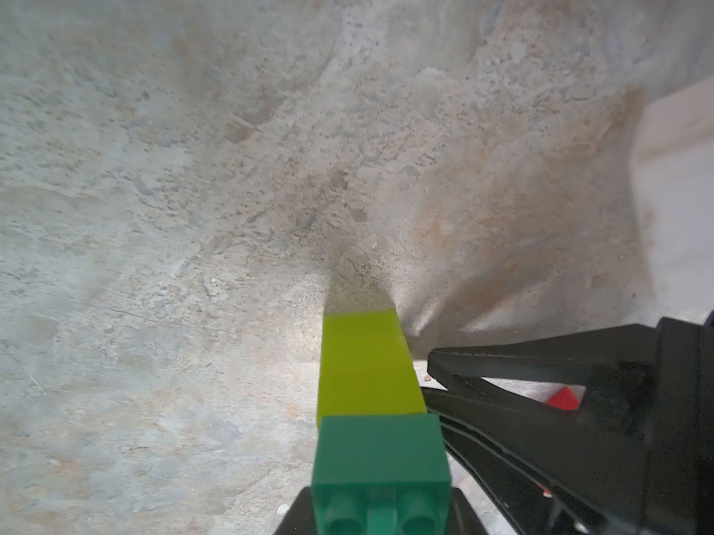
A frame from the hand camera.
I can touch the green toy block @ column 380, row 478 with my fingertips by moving 0.00 metres left, 0.03 metres up and 0.02 metres back.
